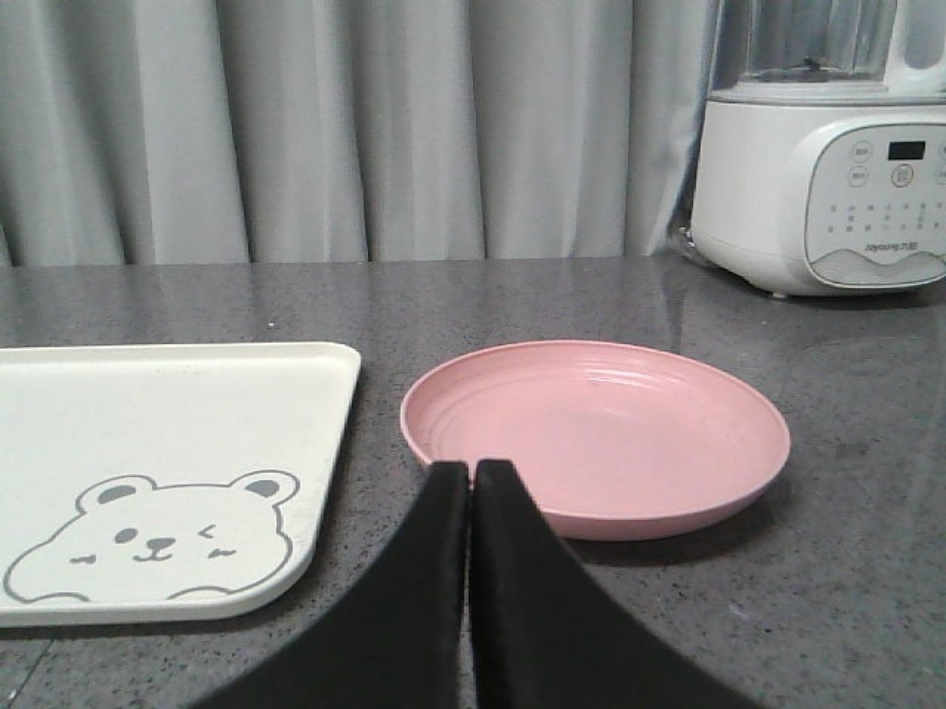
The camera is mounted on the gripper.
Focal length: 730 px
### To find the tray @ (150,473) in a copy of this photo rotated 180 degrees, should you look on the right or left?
right

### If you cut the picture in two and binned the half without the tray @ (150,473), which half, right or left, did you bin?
right

